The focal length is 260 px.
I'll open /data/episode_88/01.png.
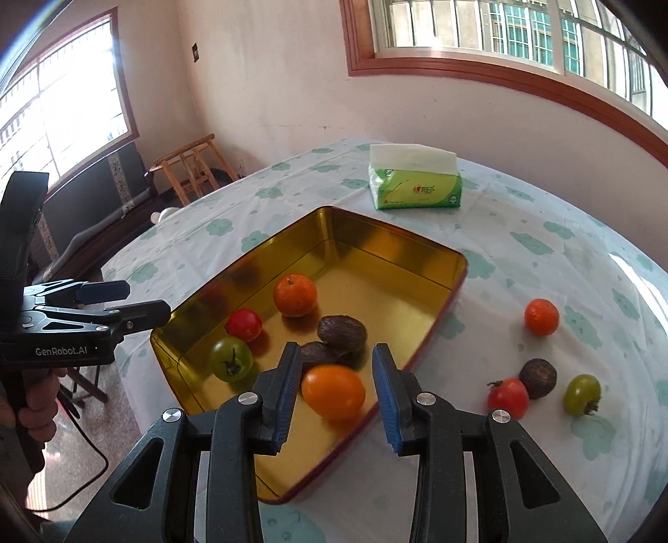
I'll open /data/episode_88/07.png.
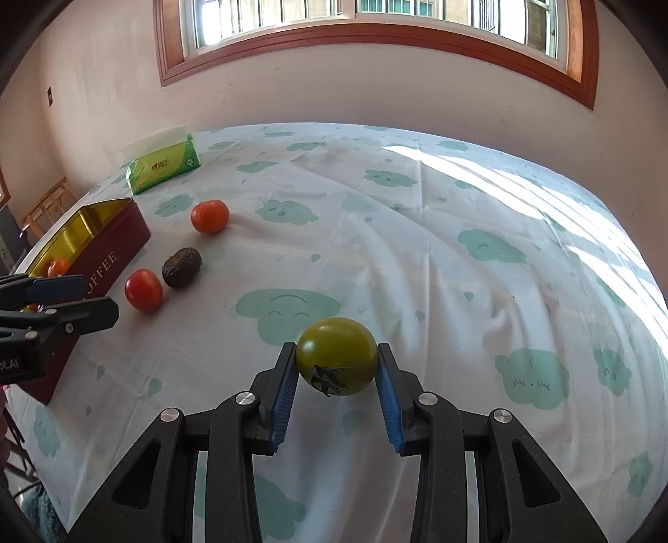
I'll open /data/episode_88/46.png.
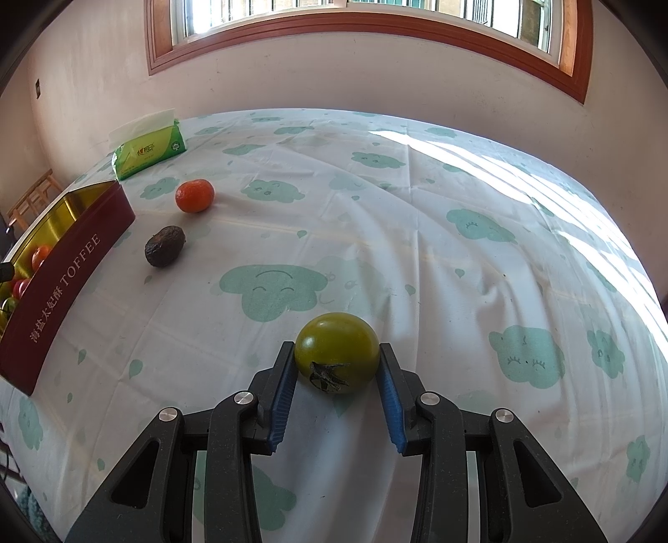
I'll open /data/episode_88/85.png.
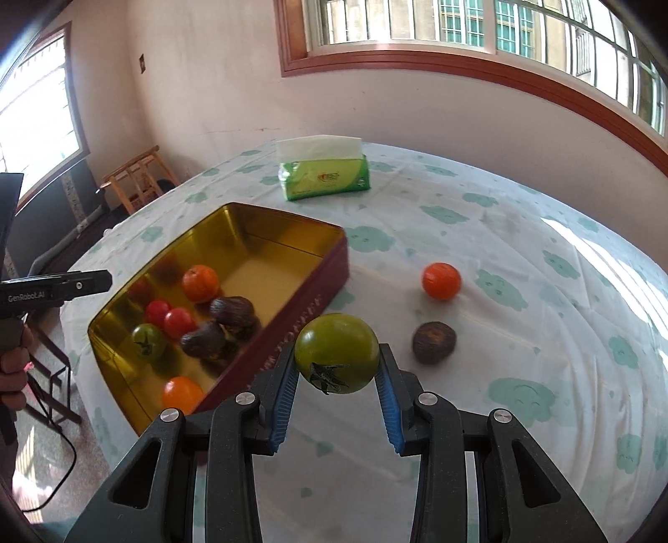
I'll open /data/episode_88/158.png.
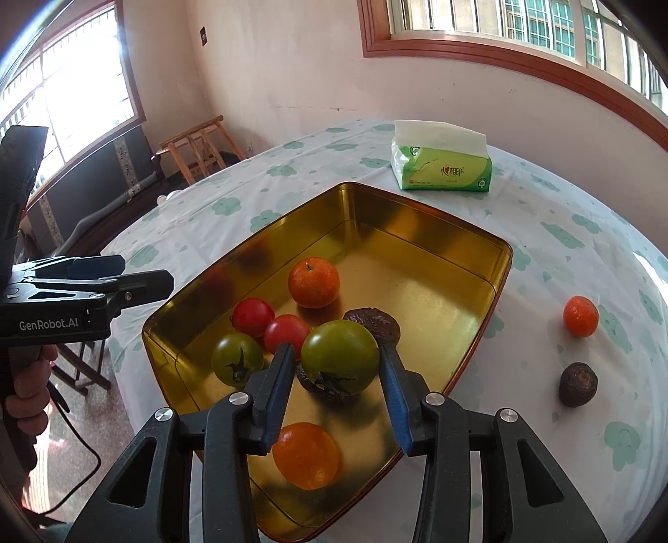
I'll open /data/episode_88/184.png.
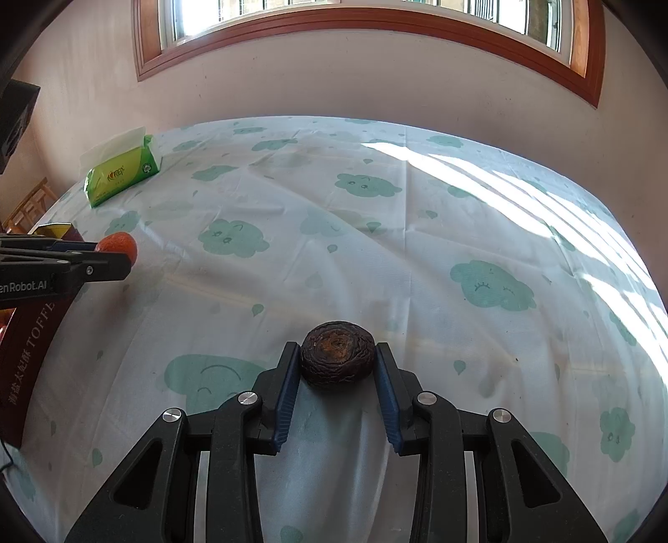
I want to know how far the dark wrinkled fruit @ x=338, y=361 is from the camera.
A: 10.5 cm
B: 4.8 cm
A
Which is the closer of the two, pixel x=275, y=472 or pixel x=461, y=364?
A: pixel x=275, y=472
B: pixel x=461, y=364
A
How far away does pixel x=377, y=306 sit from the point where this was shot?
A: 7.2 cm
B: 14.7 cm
B
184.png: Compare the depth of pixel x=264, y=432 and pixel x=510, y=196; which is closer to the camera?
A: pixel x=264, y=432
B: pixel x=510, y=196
A
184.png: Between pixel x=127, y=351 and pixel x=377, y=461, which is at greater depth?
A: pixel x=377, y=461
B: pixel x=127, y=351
B
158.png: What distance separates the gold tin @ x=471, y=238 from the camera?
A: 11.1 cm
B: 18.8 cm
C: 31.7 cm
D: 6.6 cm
B
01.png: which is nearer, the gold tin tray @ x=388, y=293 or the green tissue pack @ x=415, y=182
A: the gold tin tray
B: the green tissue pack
A
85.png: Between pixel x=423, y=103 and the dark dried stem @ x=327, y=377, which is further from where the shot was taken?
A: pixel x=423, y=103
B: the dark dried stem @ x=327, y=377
A
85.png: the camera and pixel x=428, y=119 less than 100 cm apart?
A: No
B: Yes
B
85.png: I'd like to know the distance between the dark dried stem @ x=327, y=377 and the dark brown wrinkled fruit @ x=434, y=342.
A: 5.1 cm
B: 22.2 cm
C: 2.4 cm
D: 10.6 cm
D
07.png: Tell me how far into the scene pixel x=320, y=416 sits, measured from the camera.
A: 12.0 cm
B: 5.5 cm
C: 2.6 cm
A
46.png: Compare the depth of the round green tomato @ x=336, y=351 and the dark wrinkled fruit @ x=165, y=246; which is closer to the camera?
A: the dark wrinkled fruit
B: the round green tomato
B
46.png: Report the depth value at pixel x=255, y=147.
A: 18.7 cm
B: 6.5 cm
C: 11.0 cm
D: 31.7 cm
D
